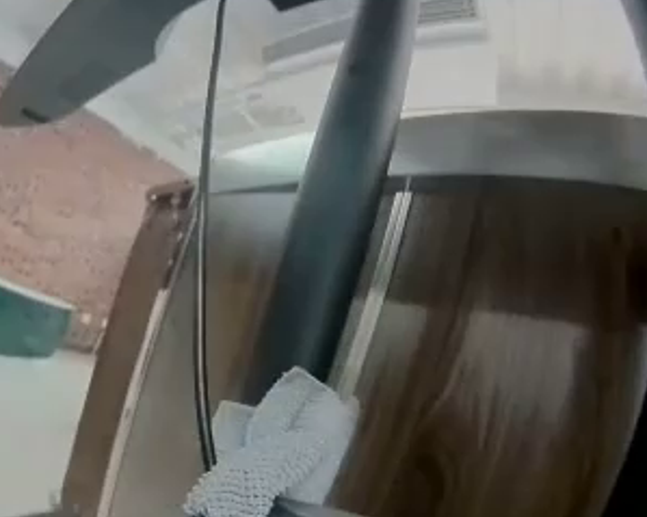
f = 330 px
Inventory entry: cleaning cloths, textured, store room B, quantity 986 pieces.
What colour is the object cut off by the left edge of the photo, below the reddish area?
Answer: Dark green
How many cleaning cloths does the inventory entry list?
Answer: 986 pieces
Please tell me the depth of the point at (464, 258) as seen from the camera. In centimetres, please. Leave out the unit.
Answer: 30.7
Estimate the camera's range to the knitted cloth @ (265, 470). In centimetres, please. Leave out the unit.
Answer: 8.8
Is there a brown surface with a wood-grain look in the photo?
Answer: Yes, there is a brown surface with a wood-grain look.
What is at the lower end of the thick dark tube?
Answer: A pale, textured cloth is at the lower end of the tube.
